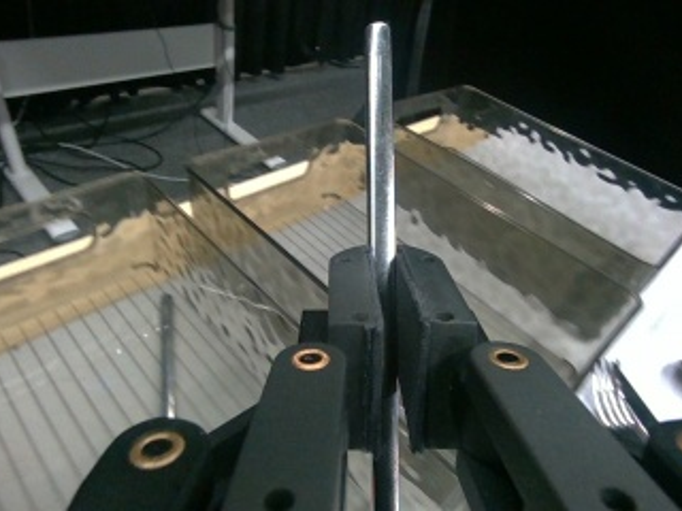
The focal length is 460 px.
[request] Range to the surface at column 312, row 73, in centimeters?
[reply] 246.8
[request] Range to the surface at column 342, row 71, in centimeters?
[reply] 254.7
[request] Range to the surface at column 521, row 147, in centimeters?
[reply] 48.8
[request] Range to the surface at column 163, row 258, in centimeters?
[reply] 31.7
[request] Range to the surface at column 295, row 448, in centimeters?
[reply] 5.2
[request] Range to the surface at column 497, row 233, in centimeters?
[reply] 33.0
